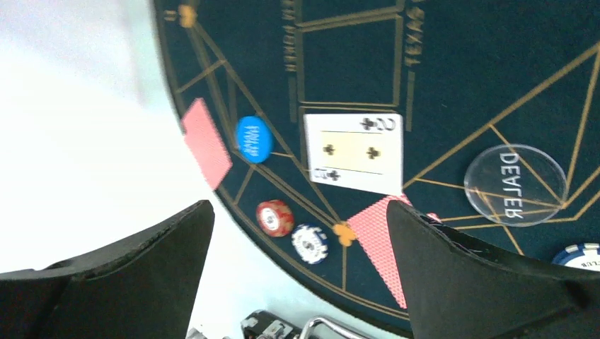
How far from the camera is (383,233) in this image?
0.252 m

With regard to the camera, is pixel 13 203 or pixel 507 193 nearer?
pixel 507 193

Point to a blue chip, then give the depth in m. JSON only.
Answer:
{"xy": [253, 138], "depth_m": 0.320}

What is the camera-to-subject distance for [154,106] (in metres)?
0.467

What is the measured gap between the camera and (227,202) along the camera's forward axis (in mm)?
393

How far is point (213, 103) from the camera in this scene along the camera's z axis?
1.177ft

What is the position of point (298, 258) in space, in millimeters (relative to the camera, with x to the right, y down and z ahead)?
(-4, 96, 331)

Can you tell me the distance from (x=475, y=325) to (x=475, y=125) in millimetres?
148

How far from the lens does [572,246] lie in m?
0.172

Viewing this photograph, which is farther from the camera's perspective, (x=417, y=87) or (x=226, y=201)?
(x=226, y=201)

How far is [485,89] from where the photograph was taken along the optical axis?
0.591 feet

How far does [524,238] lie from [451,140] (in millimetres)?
75

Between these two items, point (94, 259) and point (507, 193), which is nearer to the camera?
point (94, 259)

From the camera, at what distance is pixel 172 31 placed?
1.226 feet

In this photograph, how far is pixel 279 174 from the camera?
0.317m

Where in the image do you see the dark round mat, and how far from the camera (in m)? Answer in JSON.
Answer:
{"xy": [460, 57], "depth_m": 0.184}

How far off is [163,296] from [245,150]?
0.246 m

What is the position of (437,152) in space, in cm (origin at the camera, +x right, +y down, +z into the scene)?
(9.3, -1.2, 20.8)

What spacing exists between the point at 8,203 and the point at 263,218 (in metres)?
0.334
